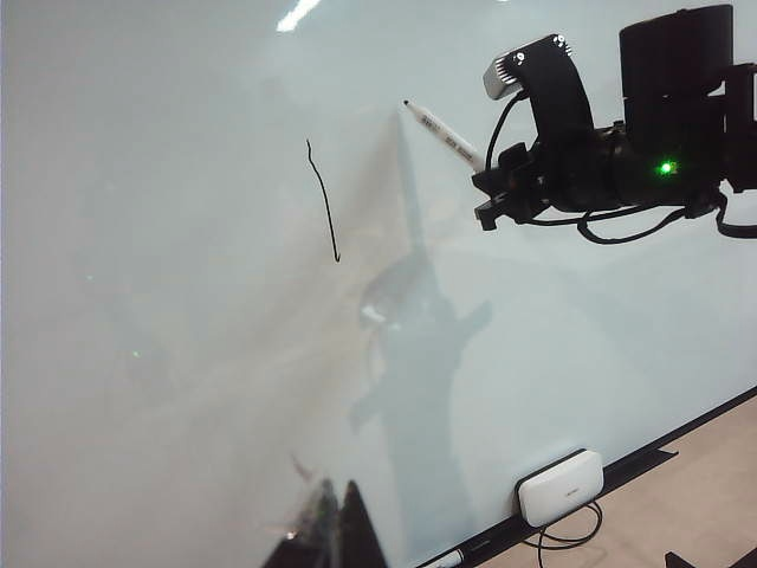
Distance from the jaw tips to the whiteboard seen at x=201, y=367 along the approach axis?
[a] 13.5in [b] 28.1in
[a]
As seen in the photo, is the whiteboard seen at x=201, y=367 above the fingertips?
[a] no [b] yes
[b]
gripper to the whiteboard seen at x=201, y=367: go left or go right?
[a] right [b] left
[b]
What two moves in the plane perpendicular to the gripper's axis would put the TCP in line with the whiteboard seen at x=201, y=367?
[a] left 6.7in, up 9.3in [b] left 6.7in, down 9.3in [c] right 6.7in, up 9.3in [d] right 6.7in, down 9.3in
[b]
